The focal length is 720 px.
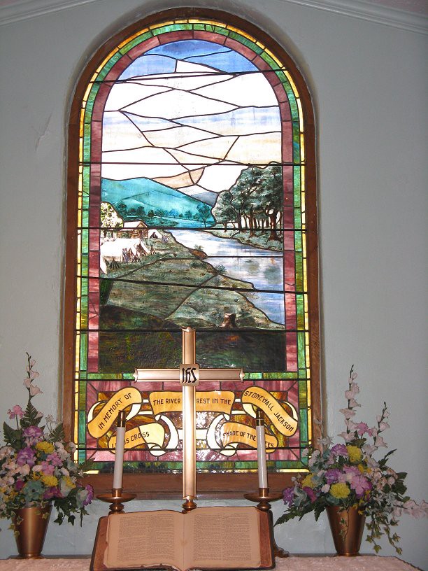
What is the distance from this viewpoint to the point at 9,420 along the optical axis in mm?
3980

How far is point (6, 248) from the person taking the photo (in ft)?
13.6

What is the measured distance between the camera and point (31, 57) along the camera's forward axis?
14.5 ft

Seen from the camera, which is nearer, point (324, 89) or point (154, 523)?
point (154, 523)

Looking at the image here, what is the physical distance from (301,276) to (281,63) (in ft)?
4.57

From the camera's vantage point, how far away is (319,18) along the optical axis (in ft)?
14.7

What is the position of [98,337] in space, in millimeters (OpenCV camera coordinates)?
(-664, 299, 4148)

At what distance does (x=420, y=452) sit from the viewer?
3.89 meters

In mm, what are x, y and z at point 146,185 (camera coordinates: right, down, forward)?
(-408, -603, 4379)

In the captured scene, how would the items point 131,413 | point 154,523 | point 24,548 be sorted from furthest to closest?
1. point 131,413
2. point 24,548
3. point 154,523

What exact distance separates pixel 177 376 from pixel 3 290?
1.29 m

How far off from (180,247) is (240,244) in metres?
0.35

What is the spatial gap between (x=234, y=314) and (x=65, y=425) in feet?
3.71

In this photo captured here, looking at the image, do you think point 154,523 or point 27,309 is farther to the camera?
point 27,309

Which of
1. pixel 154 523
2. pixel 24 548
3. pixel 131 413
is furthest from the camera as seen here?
pixel 131 413

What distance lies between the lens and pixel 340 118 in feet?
14.2

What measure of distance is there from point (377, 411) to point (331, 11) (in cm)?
245

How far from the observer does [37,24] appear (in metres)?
4.49

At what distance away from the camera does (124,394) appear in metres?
4.04

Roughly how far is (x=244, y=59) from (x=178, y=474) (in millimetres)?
2586

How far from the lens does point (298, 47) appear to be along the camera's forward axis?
4.46m

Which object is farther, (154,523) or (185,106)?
(185,106)

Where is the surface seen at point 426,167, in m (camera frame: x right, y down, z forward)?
(1.24, -0.69, 4.23)
